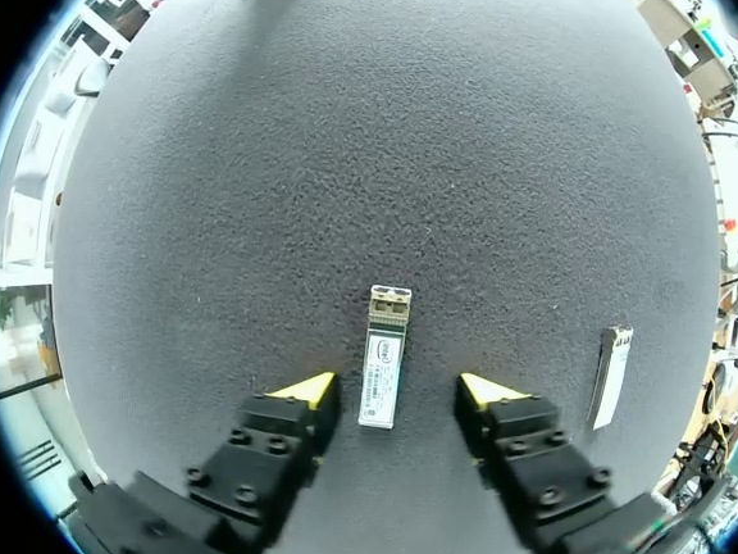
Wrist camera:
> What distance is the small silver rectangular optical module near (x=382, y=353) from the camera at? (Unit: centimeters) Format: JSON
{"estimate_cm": 9.1}
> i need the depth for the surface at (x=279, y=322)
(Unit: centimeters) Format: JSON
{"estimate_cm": 10.2}
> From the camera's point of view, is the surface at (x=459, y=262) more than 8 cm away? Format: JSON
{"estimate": true}
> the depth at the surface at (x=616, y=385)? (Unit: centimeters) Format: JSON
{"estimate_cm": 8.4}
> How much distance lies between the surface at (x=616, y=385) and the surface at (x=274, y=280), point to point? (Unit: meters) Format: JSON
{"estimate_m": 0.171}
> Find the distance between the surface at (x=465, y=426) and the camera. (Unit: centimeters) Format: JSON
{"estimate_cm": 8.4}
